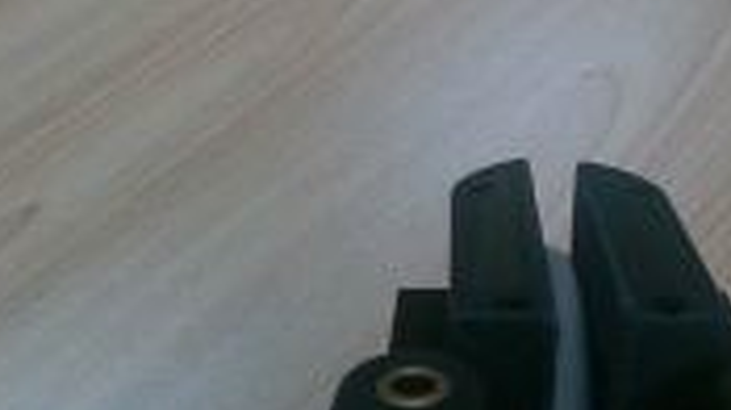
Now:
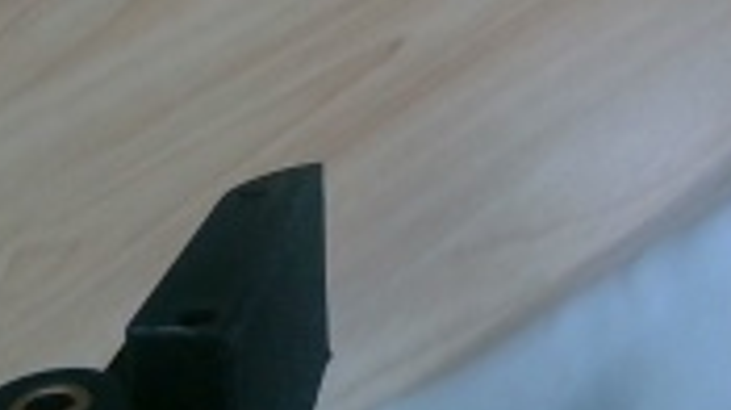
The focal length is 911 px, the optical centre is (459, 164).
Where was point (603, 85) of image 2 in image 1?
[275, 250]
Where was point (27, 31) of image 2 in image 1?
out of view
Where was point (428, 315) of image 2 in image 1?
out of view
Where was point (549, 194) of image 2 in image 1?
[203, 403]
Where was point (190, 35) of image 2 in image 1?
out of view
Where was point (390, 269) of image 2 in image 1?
out of view
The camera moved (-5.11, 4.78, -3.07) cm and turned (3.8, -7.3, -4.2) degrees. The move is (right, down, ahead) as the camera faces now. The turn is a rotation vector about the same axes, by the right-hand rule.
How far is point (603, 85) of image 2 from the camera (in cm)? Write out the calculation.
Match in image 1: (275, 250)
Lens distortion: small
With the camera's turn undone = (275, 250) rotated by (-3.8, 7.3, 4.2) degrees = (384, 300)
Parallax in x = 384 - 603 = -219 px
Pixels from centre = 384 - 459 = -75 px
Depth = (focal length * move right - pixels from centre * move ahead) / parallax = (911 * (-5.11) - (-75) * (-3.07)) / (-219) = (-4655.21 - 230.25) / (-219) = -4885.46 / (-219) = 22.3 cm
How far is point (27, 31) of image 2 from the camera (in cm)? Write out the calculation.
Match in image 1: out of view, so can't triangulate
Depth by eye ≈ 24.1 cm
